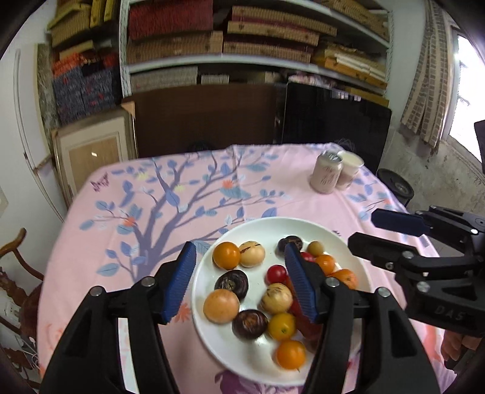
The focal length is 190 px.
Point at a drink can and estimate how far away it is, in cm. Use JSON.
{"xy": [329, 164], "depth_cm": 37.6}
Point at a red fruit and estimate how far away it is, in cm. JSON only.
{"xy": [276, 274], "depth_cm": 23.3}
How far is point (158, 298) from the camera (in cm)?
6.9
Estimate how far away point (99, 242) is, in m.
0.275
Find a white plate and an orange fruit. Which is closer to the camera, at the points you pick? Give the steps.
White plate: at (248, 358), depth ≈ 16.2 cm
Orange fruit: at (226, 256), depth ≈ 23.7 cm
Depths: 16.2 < 23.7
Closer to the camera: white plate
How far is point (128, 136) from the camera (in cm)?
86.2
